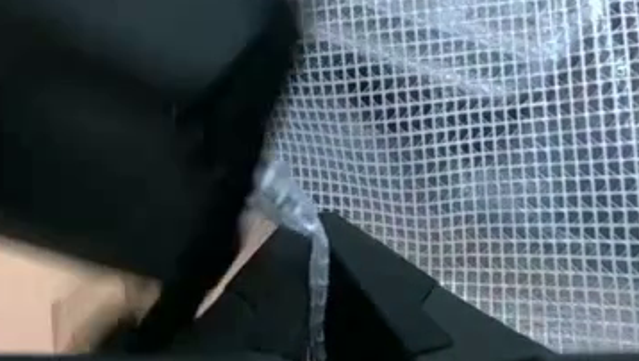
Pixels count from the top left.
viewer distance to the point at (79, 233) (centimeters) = 7.1
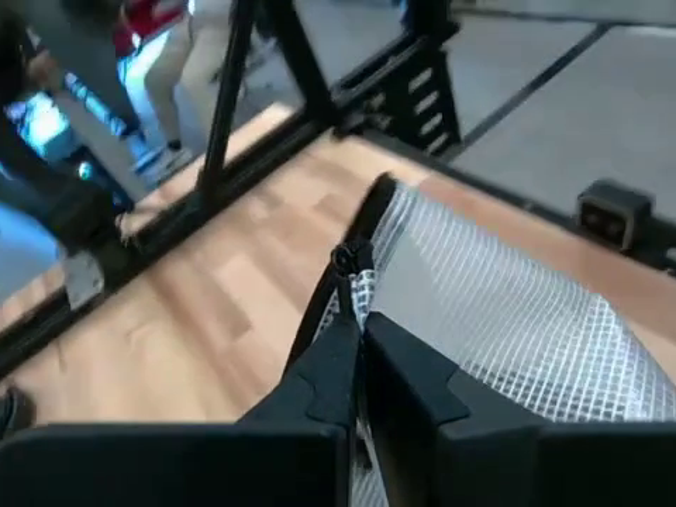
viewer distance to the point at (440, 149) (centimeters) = 82.8
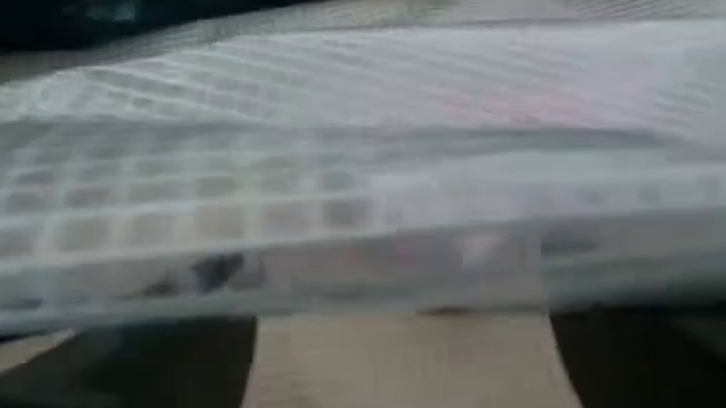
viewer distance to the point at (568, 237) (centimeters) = 8.1
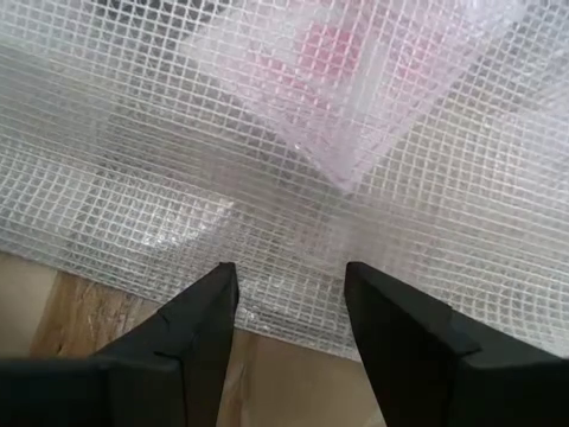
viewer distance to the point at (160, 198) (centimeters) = 11.1
